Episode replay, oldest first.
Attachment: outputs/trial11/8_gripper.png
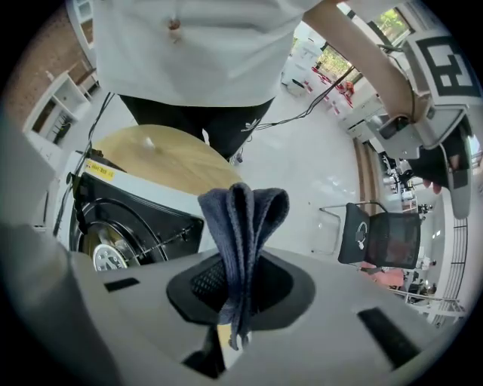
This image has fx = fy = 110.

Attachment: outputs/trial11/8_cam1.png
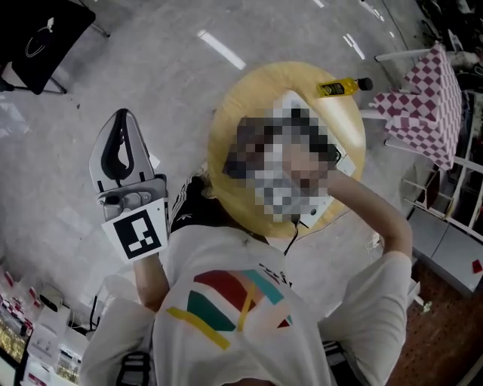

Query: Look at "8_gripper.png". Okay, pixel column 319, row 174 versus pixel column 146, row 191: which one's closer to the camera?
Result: From the camera's viewpoint, the closer of pixel column 319, row 174 and pixel column 146, row 191 is pixel column 146, row 191.
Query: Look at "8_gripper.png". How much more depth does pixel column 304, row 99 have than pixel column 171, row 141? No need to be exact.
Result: How much farther pixel column 304, row 99 is than pixel column 171, row 141 from the camera: 1.32 meters.
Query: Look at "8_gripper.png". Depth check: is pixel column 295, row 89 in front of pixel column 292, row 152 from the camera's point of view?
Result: no
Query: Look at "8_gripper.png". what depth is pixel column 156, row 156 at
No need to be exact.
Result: The picture puts pixel column 156, row 156 at a depth of 0.19 meters.
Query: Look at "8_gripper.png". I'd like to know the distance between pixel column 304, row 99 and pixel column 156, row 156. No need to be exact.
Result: The estimated distance from pixel column 156, row 156 to pixel column 304, row 99 is 2.35 meters.
